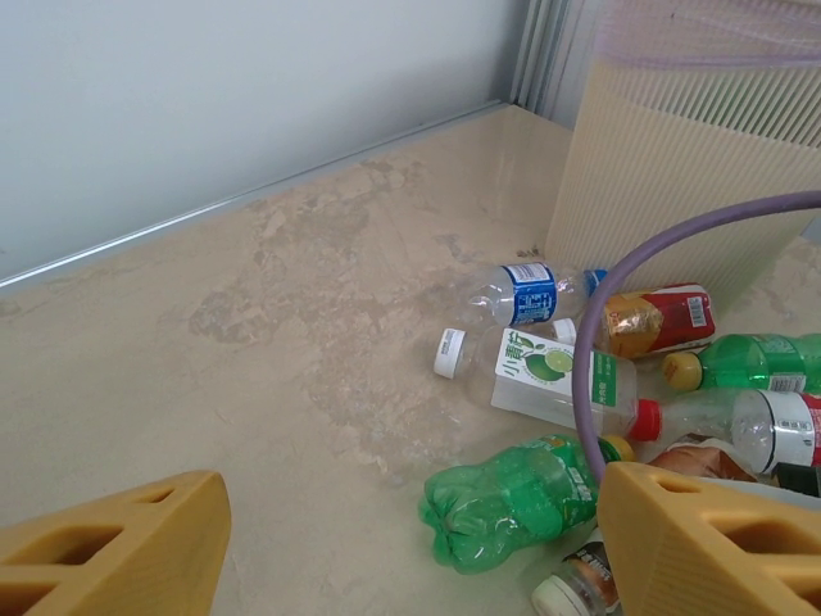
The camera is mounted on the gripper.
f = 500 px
the ribbed beige bin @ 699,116 sideways correction (inches; count left as positive) = -8.3
Euclidean distance to the green plastic bottle @ 500,506 from fingertips (inches) = 8.9
tool tip to the ribbed beige bin along axis (inches) = 12.4
